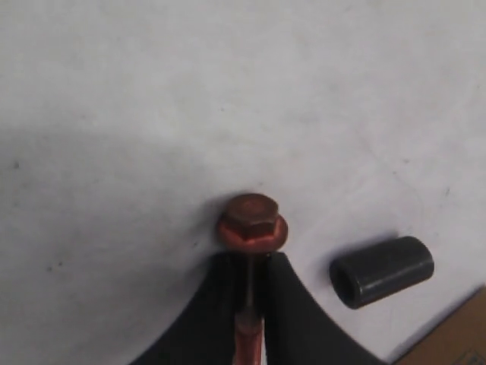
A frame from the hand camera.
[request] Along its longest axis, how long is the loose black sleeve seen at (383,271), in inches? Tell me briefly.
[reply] Around 1.6 inches, longest side.
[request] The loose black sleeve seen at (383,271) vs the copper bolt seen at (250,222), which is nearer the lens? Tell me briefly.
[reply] The copper bolt is nearer the lens.
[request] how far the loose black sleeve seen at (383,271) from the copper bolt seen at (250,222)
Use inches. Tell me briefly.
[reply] About 2.7 inches.
